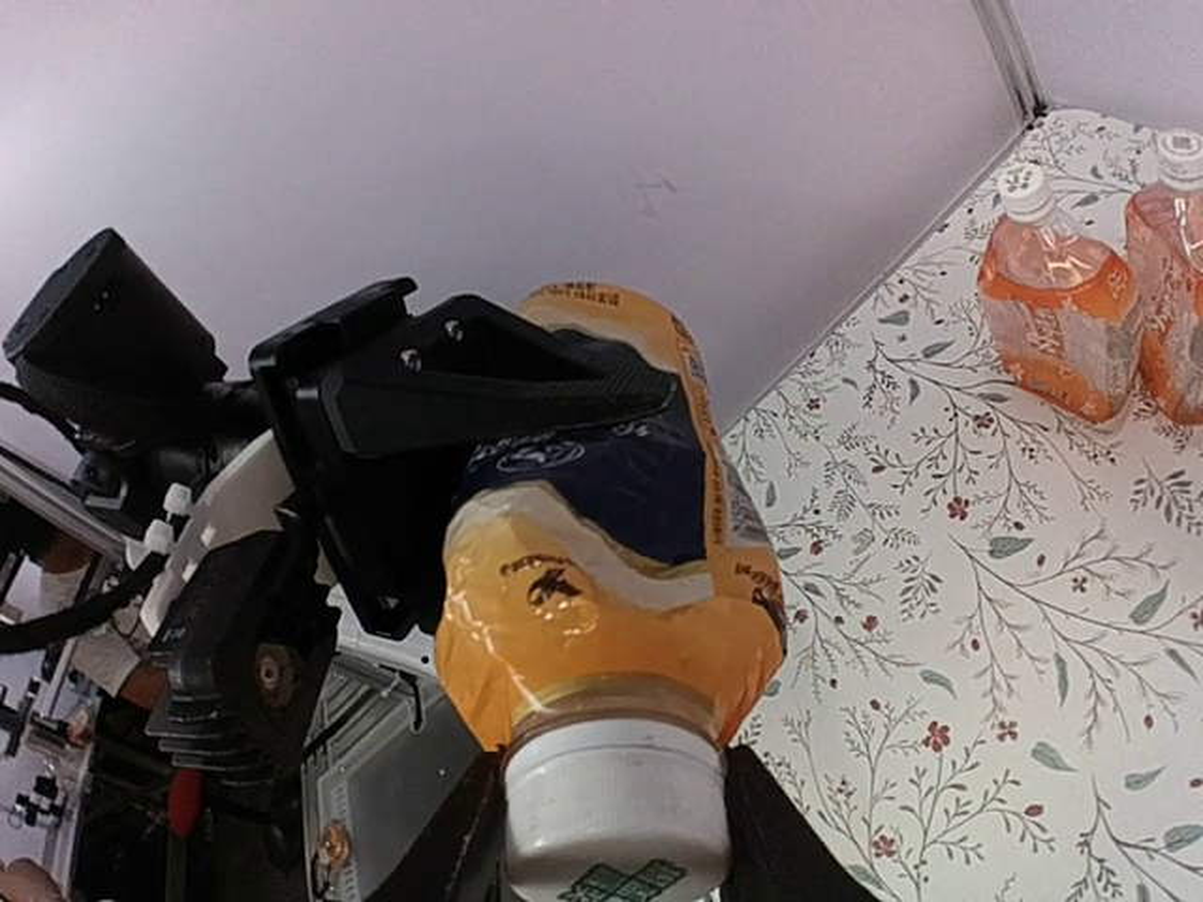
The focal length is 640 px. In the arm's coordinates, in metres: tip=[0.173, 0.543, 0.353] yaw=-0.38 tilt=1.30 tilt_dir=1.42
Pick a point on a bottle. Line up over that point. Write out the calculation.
Bottle: at (611, 637)
Spot straight below the gripper: (975, 846)
Error right in the image ≈ 0.017 m (as if seen from straight overhead; perspective puts the point's pixel left of the landing spot)
Error up in the image ≈ 0.012 m
Image right, in the arm's axes = (cos(yaw), sin(yaw)) = (cos(-0.38), sin(-0.38)) = (0.929, -0.371)
Image up, in the arm's axes = (-sin(yaw), cos(yaw)) = (0.371, 0.929)
Move = error right × image right + error up × image up = 0.017 × (0.929, -0.371) + 0.012 × (0.371, 0.929) = (0.020, 0.005) m
New position = tip + move = (0.173, 0.543) + (0.020, 0.005) = (0.193, 0.548) m
Distance to move = √(0.020² + 0.005²) = 0.021 m
Lined up before moving (within 0.02 m)? 0.021 ≥ 0.02, so no
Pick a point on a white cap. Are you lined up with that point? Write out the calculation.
White cap: at (615, 816)
Spot straight below the gripper: (975, 846)
Error right in the image ≈ 0.018 m (as if seen from straight overhead; perspective puts the point's pixel left of the landing spot)
Error up in the image ≈ -0.012 m (as if seen from straight overhead; perspective puts the point's pixel above the landing spot)
Image right, in the arm's axes = (cos(yaw), sin(yaw)) = (cos(-0.38), sin(-0.38)) = (0.929, -0.371)
Image up, in the arm's axes = (-sin(yaw), cos(yaw)) = (0.371, 0.929)
Move = error right × image right + error up × image up = 0.018 × (0.929, -0.371) + (-0.012) × (0.371, 0.929) = (0.012, -0.018) m
New position = tip + move = (0.173, 0.543) + (0.012, -0.018) = (0.185, 0.525) m
Distance to move = √(0.012² + (-0.018)²) = 0.022 m
Lined up (within 0.02 m)? 0.022 ≥ 0.02, so no
